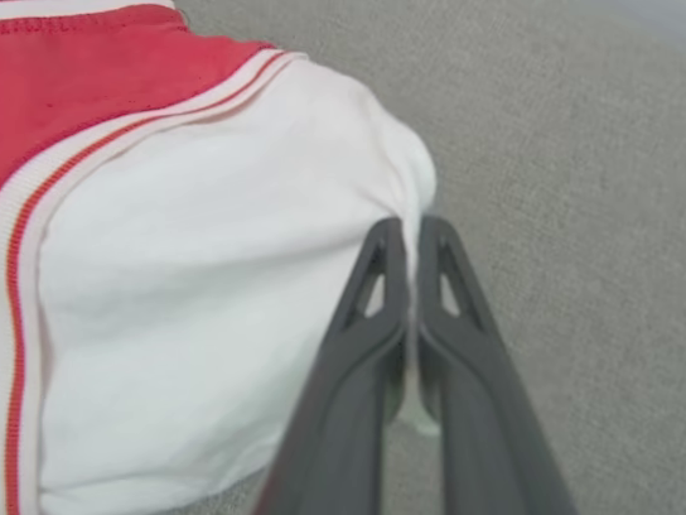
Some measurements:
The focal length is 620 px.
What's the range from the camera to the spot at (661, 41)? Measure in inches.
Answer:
Roughly 12.4 inches
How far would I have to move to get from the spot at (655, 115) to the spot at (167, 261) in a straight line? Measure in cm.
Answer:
Roughly 25.1 centimetres
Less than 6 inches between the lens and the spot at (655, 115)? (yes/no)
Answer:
No
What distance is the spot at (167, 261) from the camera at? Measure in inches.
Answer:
Roughly 6.0 inches
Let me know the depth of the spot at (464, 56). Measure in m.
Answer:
Roughly 0.287 metres
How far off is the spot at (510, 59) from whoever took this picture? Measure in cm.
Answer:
Roughly 29.0 centimetres
